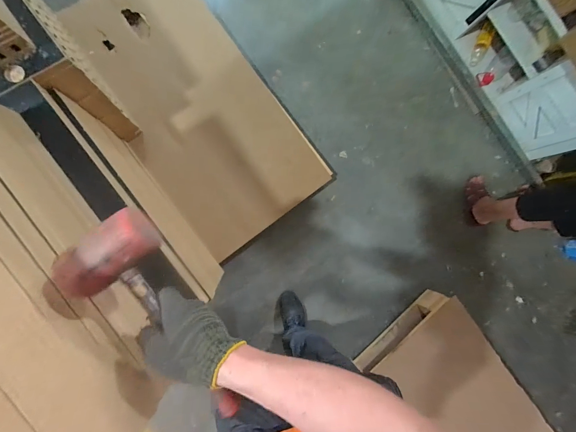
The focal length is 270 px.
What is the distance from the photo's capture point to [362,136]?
1.25 m

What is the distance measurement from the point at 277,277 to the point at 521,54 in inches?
57.80

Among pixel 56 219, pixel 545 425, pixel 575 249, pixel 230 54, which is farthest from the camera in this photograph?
pixel 575 249

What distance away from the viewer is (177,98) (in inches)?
39.00

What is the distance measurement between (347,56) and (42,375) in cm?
147.4

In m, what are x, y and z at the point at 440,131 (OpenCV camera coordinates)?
(0.798, -0.442, 1.414)

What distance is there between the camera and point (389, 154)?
1.25 m

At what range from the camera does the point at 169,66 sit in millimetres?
991

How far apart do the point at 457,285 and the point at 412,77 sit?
1.12 meters

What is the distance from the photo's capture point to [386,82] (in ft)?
4.19

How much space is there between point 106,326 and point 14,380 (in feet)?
0.49

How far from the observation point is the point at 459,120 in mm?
1388

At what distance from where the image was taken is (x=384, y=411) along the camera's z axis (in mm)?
269

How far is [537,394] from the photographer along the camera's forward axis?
1.44 metres

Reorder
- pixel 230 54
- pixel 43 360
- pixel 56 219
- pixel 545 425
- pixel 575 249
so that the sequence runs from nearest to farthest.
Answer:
pixel 43 360 < pixel 56 219 < pixel 230 54 < pixel 545 425 < pixel 575 249

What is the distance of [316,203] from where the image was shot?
1197 millimetres

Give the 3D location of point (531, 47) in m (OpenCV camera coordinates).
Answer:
(1.051, -0.730, 1.170)

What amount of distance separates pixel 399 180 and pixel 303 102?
56.8cm

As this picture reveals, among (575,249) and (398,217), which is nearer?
(398,217)

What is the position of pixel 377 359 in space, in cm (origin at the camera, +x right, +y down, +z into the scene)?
(39.6, 63.8, 120.2)

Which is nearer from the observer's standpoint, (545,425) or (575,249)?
(545,425)

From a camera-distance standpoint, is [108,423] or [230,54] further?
[230,54]

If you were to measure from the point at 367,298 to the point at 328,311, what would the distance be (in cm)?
20.4
